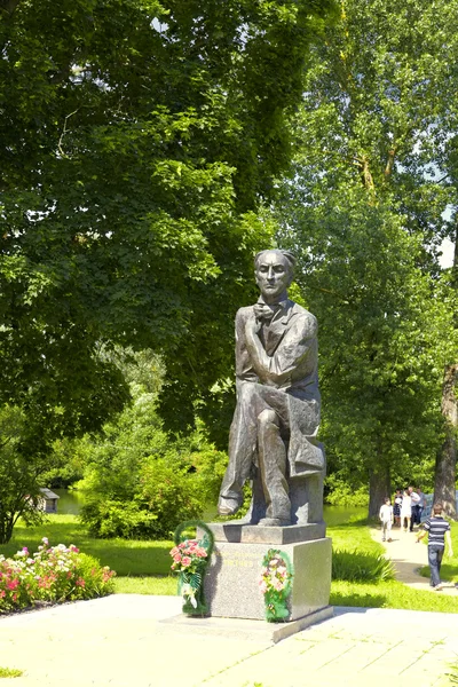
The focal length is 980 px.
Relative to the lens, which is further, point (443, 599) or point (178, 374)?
point (178, 374)

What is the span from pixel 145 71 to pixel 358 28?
1754 cm

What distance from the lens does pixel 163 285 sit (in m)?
16.0

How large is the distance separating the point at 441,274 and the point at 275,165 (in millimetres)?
15194

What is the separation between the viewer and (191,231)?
15773 mm

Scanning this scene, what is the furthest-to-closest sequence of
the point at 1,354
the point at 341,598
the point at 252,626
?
the point at 1,354 > the point at 341,598 > the point at 252,626

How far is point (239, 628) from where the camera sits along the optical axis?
958 cm

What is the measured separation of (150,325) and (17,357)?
4.90m

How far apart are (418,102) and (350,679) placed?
27.3 m

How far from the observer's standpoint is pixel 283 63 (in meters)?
19.1

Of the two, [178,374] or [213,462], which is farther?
[213,462]

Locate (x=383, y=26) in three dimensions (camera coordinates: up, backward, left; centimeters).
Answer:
(1069, -3312, -520)

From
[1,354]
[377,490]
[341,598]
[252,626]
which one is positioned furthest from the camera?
[377,490]

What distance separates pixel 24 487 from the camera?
74.8 feet

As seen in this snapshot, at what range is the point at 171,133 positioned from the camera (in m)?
16.4

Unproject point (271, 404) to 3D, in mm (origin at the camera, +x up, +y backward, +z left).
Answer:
(-674, -10789, -472)

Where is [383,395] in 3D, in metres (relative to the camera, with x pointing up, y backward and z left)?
(-1.83, -34.50, -5.42)

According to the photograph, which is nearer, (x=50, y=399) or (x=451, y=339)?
(x=50, y=399)

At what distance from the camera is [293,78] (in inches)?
759

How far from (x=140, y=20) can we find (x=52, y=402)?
296 inches

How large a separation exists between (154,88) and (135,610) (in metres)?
10.1

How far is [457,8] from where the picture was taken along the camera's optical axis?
31906 mm

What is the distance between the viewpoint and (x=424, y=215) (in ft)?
114
